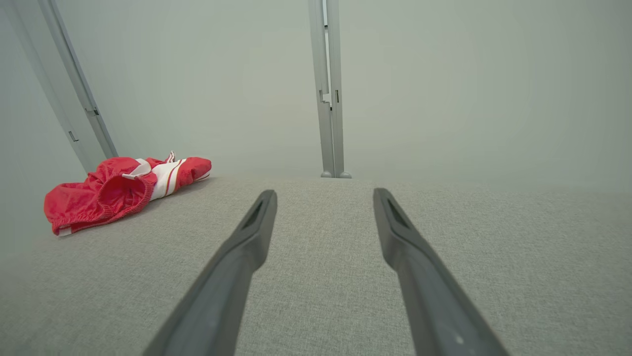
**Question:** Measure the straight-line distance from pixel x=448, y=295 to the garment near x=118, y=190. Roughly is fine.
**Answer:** Estimated: 54 centimetres.

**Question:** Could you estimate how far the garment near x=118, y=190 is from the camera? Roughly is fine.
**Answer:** Estimated at 43 centimetres.

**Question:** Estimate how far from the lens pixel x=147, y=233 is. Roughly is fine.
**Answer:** Roughly 37 centimetres from the viewpoint.

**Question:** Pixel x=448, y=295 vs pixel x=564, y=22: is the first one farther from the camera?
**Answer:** No.

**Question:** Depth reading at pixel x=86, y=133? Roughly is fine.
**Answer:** Somewhere near 102 centimetres.

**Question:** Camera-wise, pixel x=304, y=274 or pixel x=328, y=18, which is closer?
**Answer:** Pixel x=304, y=274 is closer.

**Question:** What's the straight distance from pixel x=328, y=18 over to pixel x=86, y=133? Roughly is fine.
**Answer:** Around 112 centimetres.

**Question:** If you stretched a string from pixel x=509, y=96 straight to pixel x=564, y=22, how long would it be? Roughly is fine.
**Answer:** Close to 18 centimetres.

